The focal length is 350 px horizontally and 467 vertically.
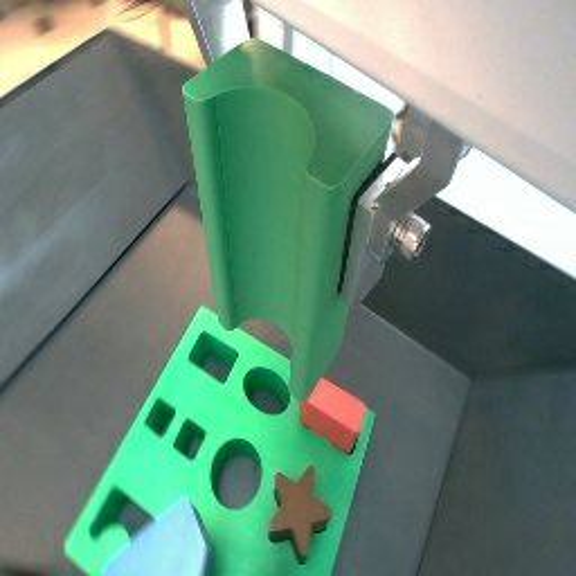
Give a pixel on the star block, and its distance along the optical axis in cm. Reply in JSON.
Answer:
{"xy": [295, 514], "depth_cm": 29.3}

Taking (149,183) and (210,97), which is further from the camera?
(149,183)

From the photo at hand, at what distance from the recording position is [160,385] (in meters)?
0.396

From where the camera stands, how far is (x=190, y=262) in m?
0.534

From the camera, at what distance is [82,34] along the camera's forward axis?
206.3cm

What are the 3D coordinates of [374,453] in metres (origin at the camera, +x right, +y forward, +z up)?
(0.110, 0.413, -0.147)

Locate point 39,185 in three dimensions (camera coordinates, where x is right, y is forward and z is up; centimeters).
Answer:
(-33.2, 47.7, 10.5)

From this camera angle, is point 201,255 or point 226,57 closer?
point 226,57

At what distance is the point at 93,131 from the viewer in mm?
520

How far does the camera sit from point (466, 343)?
43.3 cm

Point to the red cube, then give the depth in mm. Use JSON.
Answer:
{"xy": [334, 410], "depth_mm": 332}

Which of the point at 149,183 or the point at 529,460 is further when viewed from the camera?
the point at 149,183

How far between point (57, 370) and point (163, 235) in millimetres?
205

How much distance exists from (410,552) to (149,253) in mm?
456

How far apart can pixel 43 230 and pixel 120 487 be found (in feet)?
0.967

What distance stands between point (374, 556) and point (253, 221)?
1.102 feet

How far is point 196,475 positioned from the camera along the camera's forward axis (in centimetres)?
35.4

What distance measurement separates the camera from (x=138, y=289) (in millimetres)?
512

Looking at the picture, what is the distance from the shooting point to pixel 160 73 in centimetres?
52.0

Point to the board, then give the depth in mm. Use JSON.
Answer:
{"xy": [140, 478], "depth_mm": 353}
